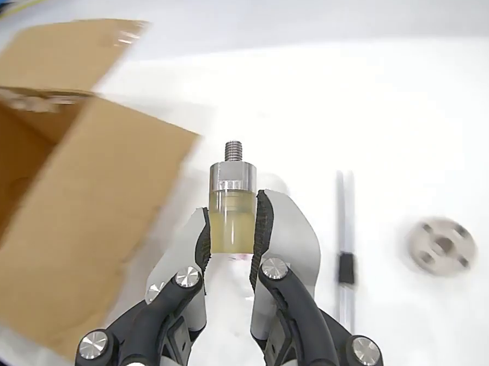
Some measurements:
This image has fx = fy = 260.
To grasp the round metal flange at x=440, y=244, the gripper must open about 6.2 cm.
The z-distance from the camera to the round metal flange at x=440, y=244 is 25.1 cm.
